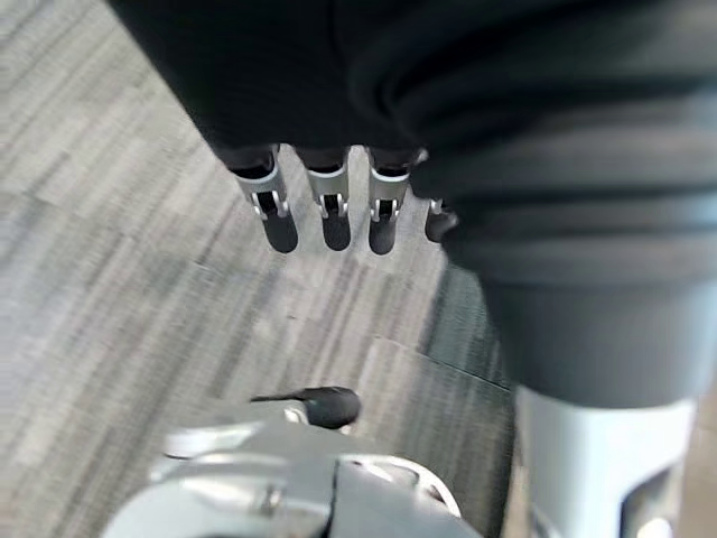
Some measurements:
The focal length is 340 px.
Question: Could you figure out which of pixel column 201, row 407 and pixel column 419, row 288 is farther away?
(A) pixel column 419, row 288
(B) pixel column 201, row 407
Answer: (A)

Question: Compared with pixel column 72, row 411, is pixel column 599, row 402 farther from the camera?
(A) No
(B) Yes
Answer: (A)

Question: Camera distance of pixel column 146, row 445?
(A) 26.2cm
(B) 50.4cm
(C) 97.0cm
(D) 186.5cm
Answer: (B)

Question: Along the viewing direction, how far away is pixel column 180, row 488?
(A) 48.8cm
(B) 24.3cm
(C) 12.1cm
(D) 6.1cm
Answer: (C)

Question: How far is pixel column 419, row 288 to pixel column 599, row 402?
(A) 56.4cm
(B) 8.2cm
(C) 15.6cm
(D) 29.7cm
Answer: (A)

Question: How far does the camera sit from pixel column 134, row 122?
(A) 136.9cm
(B) 297.3cm
(C) 63.1cm
Answer: (C)

